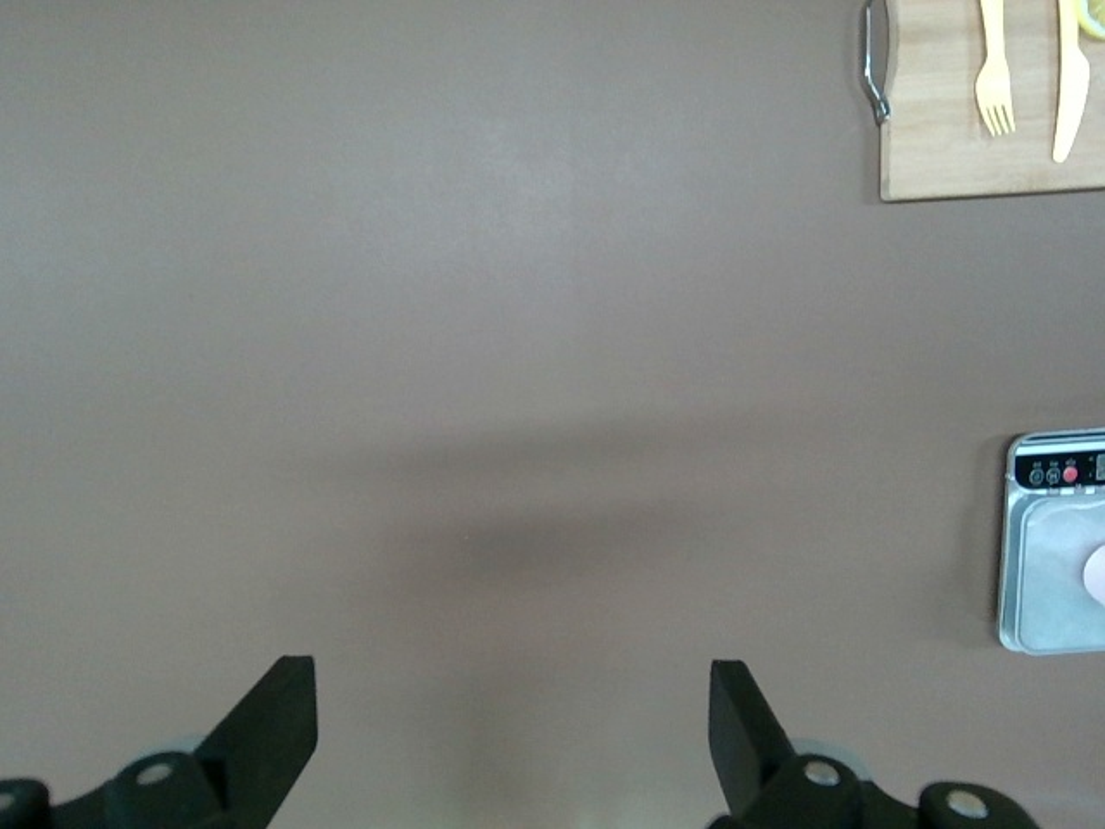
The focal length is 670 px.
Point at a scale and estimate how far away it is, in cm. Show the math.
Position in the image: (1054, 539)
Opposite edges: (1051, 432), (1051, 653)
Size in pixels = 653 - 432 = 221 px
True size ≈ 19.6 cm
Distance = focal length * true size / size in pixels = 670 * 19.6 / 221 = 59.4 cm
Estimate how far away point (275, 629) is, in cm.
60.0
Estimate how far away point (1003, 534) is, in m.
0.58
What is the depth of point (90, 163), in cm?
52.2
